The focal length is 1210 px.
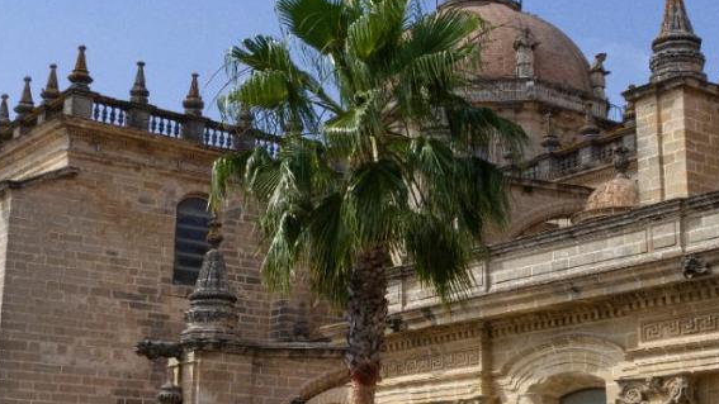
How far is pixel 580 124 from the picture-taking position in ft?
133

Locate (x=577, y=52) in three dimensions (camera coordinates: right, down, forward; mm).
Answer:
(8280, -5669, 45669)

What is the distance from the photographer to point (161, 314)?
27024 millimetres

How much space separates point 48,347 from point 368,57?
47.4 feet

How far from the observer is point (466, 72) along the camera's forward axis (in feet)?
45.5

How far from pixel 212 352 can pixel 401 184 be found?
10707mm

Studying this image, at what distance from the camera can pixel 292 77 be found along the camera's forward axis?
13.4m

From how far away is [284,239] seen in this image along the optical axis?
501 inches

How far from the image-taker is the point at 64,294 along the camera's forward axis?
84.0 feet

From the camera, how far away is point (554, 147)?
1177 inches

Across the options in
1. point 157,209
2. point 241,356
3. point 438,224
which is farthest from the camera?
point 157,209

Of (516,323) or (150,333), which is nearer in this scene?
(516,323)

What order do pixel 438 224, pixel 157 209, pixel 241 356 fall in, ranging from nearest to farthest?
pixel 438 224, pixel 241 356, pixel 157 209

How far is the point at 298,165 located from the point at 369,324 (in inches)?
73.0

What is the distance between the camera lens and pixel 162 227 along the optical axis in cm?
2737

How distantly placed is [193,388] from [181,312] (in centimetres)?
518

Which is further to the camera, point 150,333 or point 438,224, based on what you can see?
point 150,333

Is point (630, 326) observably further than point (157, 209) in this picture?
No

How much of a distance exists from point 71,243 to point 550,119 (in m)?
18.6

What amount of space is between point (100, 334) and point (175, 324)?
1.85 meters

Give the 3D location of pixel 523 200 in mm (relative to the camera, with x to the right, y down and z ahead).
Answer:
(3597, -30, 26348)

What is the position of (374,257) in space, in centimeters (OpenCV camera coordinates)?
(17, 60, 1290)

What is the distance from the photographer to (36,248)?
1001 inches
